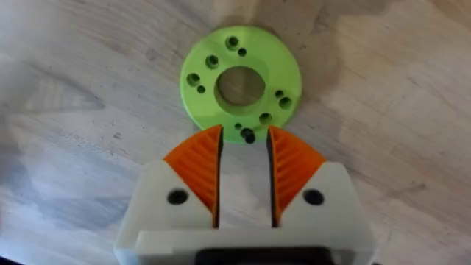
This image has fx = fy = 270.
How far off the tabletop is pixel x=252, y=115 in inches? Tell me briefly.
Its height is 0.8 inches.
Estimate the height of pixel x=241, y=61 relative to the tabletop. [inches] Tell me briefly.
It's 0.7 inches up.
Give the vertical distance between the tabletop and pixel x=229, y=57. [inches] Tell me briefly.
It's 0.8 inches up.
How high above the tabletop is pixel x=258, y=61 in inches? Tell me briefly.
Its height is 0.7 inches.
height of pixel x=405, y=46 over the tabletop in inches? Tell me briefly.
Its height is 0.0 inches.
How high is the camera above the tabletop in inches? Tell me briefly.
It's 8.3 inches up.
